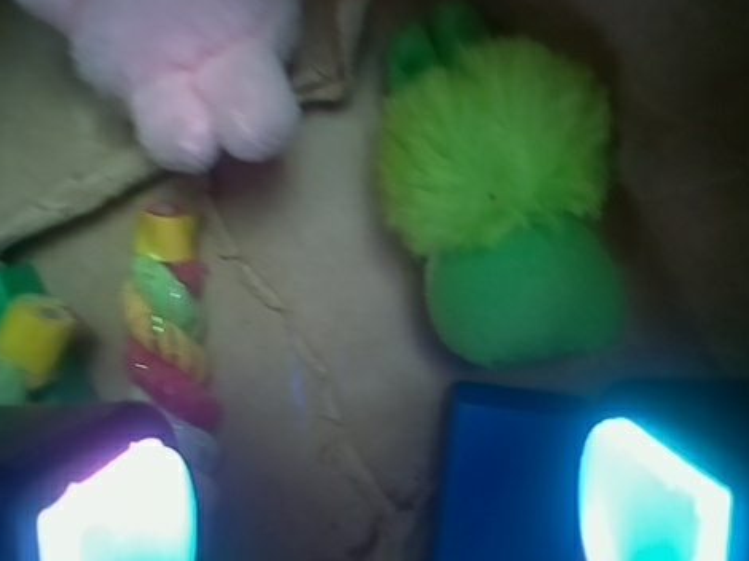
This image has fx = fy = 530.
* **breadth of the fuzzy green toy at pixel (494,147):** 4.6 centimetres
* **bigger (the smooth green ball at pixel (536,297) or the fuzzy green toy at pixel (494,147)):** The fuzzy green toy
